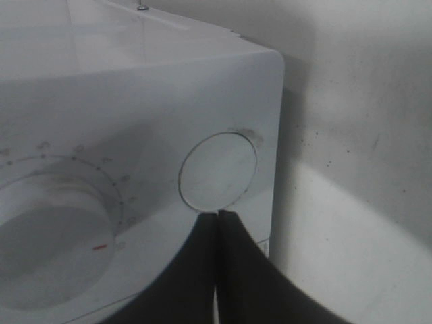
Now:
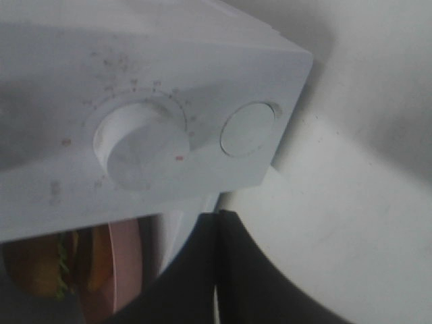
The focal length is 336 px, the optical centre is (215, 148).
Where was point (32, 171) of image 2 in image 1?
out of view
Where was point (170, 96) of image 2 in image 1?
[74, 158]
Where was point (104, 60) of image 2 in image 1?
out of view
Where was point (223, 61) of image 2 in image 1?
[141, 91]
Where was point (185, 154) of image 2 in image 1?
[111, 237]
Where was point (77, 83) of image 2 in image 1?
out of view
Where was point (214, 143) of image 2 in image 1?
[173, 202]
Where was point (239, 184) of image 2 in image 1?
hidden
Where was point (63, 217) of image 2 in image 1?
out of view
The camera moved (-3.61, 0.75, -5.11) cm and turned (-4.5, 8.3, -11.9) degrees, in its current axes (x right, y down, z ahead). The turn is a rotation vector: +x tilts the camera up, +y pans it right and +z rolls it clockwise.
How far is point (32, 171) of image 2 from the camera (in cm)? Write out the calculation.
Same point in image 1: out of view, so can't triangulate
Estimated depth ≈ 13.4 cm
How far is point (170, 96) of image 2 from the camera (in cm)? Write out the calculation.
Same point in image 1: (74, 158)
Lens distortion: small
Without the rotation = (74, 158) rotated by (4.5, -8.3, 11.9) degrees = (16, 94)
Shift in x = 16 − 170 = -154 px
Pixels from centre = 16 − 215 = -199 px
Depth = (focal length × move right − pixels from centre × move ahead) / shift = (336 × (-3.61) − (-199) × (-5.11)) / (-154) = (-1212.96 − 1016.89) / (-154) = -2229.85 / (-154) = 14.5 cm
